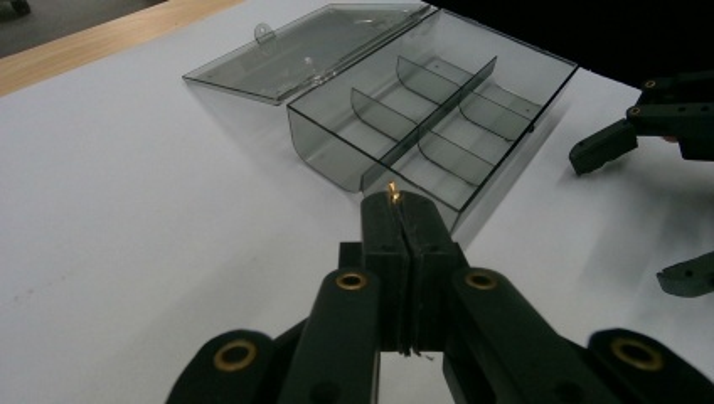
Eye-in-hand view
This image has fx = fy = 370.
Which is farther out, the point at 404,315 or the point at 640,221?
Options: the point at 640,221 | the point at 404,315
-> the point at 640,221
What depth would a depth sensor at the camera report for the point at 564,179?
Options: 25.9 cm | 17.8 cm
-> 25.9 cm
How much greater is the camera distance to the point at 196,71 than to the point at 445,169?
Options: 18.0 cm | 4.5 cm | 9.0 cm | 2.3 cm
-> 4.5 cm
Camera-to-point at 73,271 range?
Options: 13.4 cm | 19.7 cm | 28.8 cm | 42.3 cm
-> 19.7 cm
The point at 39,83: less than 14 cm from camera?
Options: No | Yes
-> No
